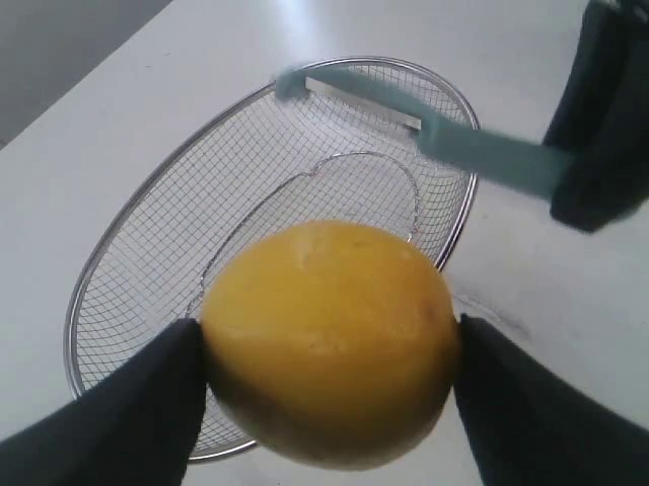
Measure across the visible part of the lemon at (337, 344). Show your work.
Actual size: about 5.7 cm
Edge pixels: (201, 310), (455, 374)
Size in the image = sqrt((455 - 201)^2 + (374 - 310)^2) = 262 px
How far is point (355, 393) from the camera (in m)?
0.083
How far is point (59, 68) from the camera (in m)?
0.709
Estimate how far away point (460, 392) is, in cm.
11.3
